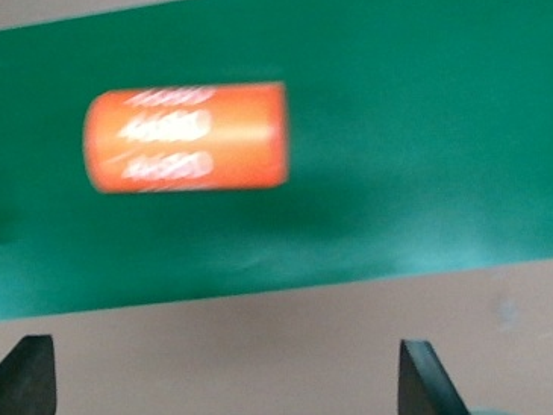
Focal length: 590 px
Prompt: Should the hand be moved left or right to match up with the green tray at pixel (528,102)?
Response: right

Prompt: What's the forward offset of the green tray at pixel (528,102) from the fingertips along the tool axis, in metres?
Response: 0.115

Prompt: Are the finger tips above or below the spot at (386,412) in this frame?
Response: above

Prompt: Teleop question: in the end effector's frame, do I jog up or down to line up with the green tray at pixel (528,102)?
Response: up

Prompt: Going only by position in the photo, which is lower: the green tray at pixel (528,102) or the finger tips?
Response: the finger tips

